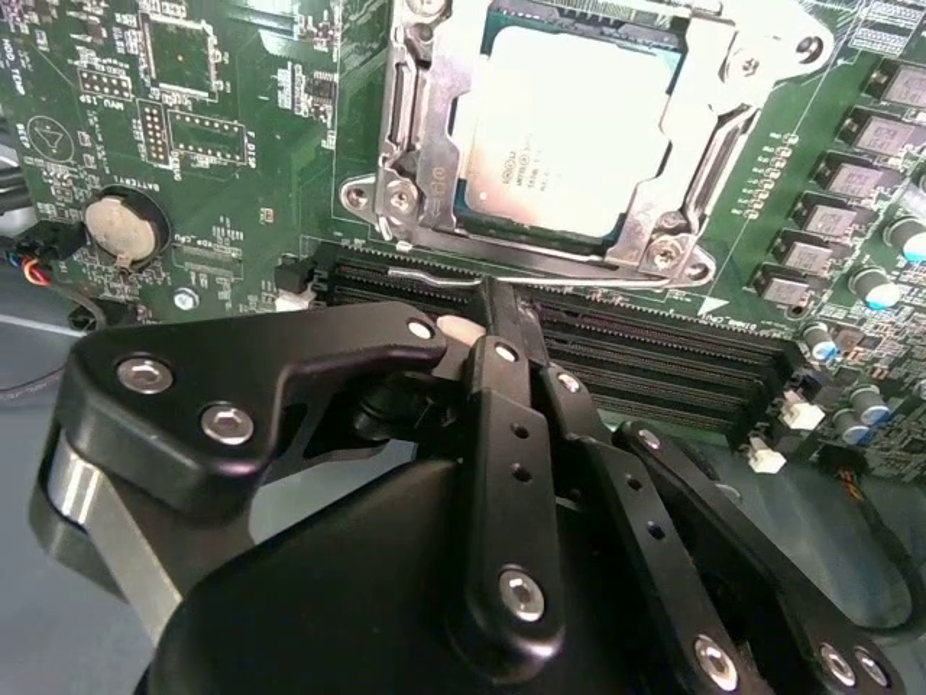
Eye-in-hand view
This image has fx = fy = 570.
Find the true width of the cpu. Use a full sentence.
From the image, the width of the cpu is estimated at 4.6 cm.
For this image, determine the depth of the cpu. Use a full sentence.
The photo places the cpu at a depth of 13.1 cm.
